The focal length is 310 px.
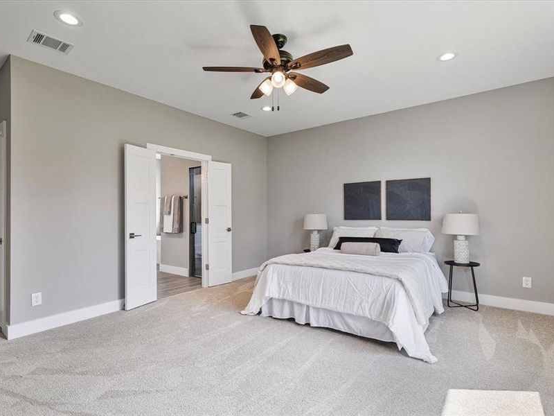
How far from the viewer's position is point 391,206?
4.80 metres

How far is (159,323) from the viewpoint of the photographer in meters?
3.41

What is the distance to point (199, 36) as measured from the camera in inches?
109

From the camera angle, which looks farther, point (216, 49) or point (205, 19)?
point (216, 49)

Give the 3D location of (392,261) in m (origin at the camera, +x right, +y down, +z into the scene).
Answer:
(1.29, 0.59, 3.53)

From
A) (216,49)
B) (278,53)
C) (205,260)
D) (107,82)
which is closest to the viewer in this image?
(278,53)

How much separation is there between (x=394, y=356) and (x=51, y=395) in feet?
8.42

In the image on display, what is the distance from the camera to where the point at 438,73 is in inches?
141

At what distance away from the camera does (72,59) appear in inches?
124

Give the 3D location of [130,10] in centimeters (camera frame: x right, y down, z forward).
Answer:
(-114, -153, 240)

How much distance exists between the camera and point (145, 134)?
4.24m

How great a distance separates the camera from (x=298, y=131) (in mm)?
5932

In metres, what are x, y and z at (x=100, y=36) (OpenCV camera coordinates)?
(-1.57, -1.52, 2.74)

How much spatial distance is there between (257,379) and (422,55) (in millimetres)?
3326

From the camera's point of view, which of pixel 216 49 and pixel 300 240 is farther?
pixel 300 240

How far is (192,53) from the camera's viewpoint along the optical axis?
3051 millimetres

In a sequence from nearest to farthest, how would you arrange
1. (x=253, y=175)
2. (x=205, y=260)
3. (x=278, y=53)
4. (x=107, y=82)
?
(x=278, y=53) < (x=107, y=82) < (x=205, y=260) < (x=253, y=175)

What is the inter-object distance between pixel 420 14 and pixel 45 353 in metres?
4.23

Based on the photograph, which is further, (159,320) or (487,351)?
(159,320)

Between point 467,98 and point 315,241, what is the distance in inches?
117

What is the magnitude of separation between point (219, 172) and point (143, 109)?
60.6 inches

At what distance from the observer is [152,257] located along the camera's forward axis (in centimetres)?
417

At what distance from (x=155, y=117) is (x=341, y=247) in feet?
10.4
